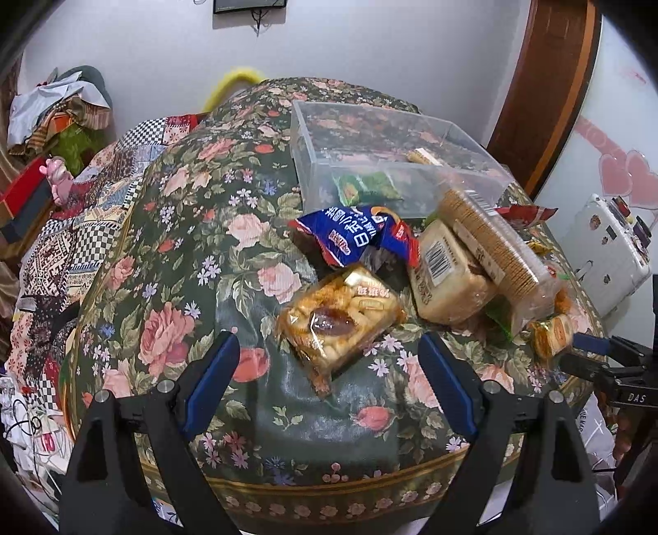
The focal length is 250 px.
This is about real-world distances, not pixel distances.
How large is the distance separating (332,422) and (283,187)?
24.3cm

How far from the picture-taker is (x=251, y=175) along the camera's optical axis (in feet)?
0.920

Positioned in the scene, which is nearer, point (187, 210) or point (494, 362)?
point (494, 362)

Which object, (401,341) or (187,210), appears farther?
(187,210)

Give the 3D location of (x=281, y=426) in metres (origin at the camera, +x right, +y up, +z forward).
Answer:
(-0.031, -0.100, 0.133)

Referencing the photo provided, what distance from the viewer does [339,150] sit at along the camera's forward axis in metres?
0.340

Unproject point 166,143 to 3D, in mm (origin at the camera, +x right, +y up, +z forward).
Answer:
(-622, 465, 731)

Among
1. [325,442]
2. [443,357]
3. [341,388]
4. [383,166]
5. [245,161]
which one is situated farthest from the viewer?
[245,161]

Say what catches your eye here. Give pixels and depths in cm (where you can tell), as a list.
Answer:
- clear bin (370, 136)
- worktop (172, 263): 21.0 cm

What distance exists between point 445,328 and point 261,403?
14.9 cm

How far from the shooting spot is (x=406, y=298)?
203mm

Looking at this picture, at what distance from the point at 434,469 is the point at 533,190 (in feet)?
4.912

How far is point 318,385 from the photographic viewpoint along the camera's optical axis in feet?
0.481

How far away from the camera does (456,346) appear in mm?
172

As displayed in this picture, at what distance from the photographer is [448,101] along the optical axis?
156.2 cm

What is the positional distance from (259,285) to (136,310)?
0.441ft

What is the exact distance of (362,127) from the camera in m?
0.316

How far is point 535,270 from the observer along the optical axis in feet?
0.404
